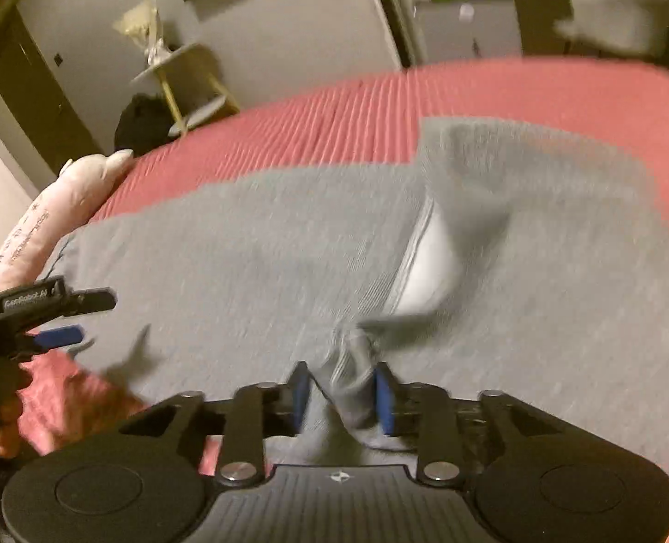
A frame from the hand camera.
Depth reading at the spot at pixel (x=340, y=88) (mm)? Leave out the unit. 504
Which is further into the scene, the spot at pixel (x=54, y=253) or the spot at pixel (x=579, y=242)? spot at pixel (x=54, y=253)
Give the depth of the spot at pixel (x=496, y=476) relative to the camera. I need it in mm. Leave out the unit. 51
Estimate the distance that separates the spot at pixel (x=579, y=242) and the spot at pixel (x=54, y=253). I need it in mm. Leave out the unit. 692
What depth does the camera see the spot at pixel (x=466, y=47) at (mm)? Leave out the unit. 1047
